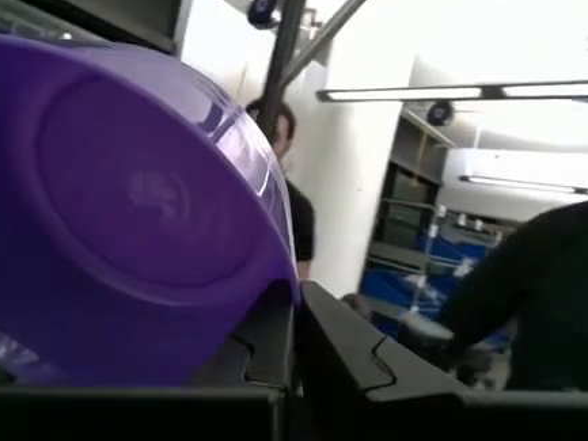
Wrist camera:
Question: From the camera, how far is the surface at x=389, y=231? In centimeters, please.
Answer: 426.8 cm

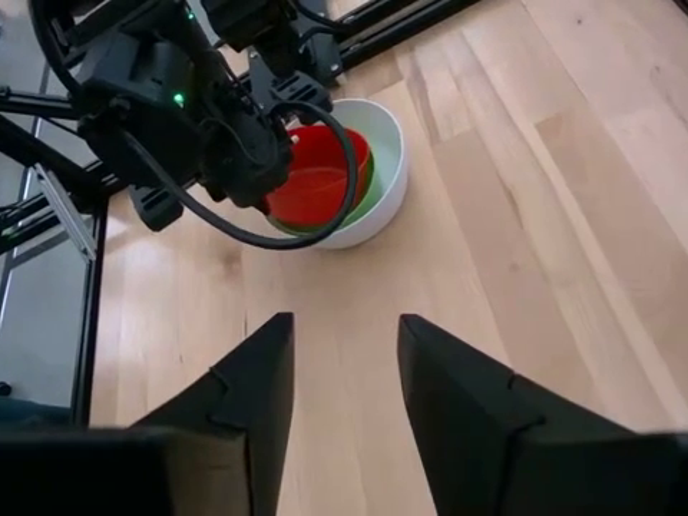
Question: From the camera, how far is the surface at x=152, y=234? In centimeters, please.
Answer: 61.7 cm

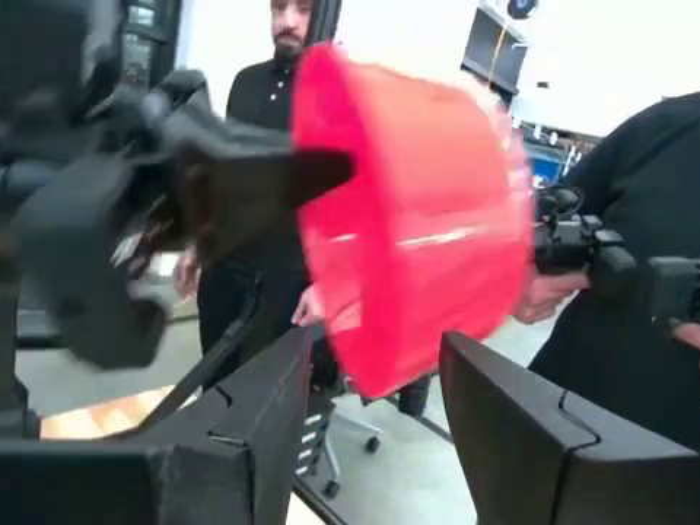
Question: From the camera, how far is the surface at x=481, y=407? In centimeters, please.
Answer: 8.3 cm

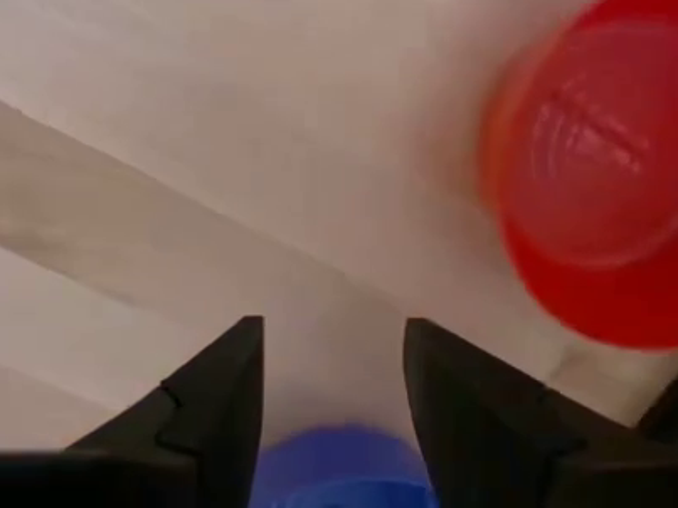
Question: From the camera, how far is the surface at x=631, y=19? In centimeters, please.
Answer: 18.9 cm

